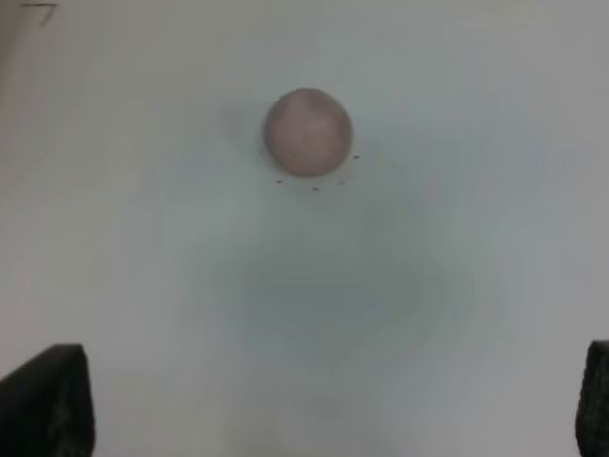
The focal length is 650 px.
[INFO] the spot at column 571, row 367 vs the spot at column 139, row 125 farther: the spot at column 139, row 125
[INFO] 3D dist the spot at column 158, row 148 to the spot at column 264, row 214: 0.11 m
[INFO] the spot at column 223, row 214 depth (from camera): 0.47 m
[INFO] farther of the spot at column 264, row 214 and the spot at column 170, row 110: the spot at column 170, row 110
[INFO] the spot at column 473, row 379 observed depth: 0.38 m
[INFO] depth at the spot at column 158, row 148: 0.52 m
[INFO] distance the spot at column 473, row 379 to the spot at column 139, row 125: 0.33 m
[INFO] Euclidean the spot at column 223, row 214–the spot at column 170, row 110: 0.13 m
